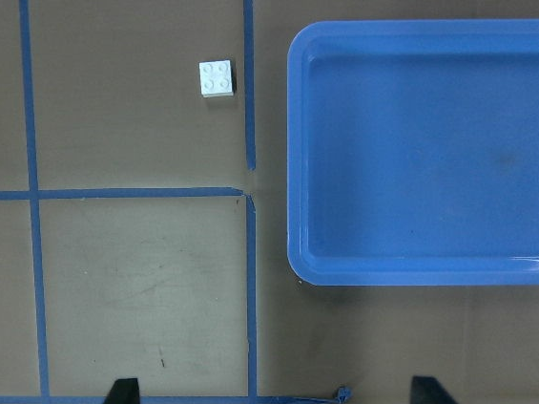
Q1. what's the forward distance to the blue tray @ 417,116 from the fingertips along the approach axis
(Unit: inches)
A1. 13.1 in

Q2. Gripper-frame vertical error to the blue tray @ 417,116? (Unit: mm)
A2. up by 135 mm

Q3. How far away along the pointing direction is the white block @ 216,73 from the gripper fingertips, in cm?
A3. 32.7 cm

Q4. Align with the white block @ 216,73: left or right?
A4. left

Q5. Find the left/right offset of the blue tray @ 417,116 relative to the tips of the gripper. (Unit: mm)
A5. right by 172 mm

